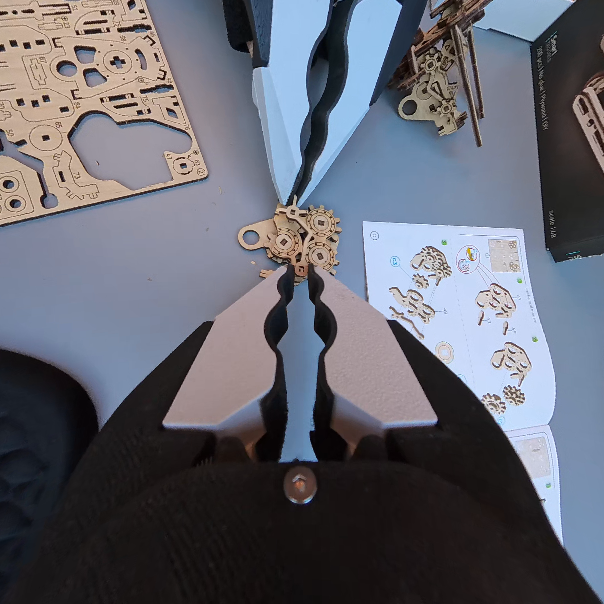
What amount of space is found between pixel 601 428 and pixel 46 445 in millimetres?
369

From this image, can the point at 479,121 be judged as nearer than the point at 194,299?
No

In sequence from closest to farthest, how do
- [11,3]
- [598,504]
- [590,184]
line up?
[11,3]
[590,184]
[598,504]

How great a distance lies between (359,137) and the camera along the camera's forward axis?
0.640 feet

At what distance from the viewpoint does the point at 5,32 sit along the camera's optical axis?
149 millimetres

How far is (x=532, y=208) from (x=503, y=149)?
2.13 inches

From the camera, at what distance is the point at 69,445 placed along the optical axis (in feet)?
0.442

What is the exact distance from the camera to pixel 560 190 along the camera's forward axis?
0.212 m

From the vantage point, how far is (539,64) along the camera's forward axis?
0.228 metres

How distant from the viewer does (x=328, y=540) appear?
45mm

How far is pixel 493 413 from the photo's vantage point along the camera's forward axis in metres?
0.198

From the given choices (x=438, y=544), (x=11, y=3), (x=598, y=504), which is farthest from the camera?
(x=598, y=504)

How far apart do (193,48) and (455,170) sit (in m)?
0.203

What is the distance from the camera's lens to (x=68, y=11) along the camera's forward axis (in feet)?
0.515

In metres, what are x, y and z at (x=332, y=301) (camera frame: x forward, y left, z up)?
(0.105, -0.012, 0.001)

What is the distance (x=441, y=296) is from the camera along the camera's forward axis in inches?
7.83

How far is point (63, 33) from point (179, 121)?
0.078 m

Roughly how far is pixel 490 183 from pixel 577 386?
0.176 metres

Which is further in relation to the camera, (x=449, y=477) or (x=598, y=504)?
(x=598, y=504)

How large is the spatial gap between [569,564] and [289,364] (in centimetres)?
13.8

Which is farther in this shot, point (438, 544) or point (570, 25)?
point (570, 25)

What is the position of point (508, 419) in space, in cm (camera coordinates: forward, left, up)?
(20.1, -14.9, -8.3)

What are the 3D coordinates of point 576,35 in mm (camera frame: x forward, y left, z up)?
(201, -211, 206)
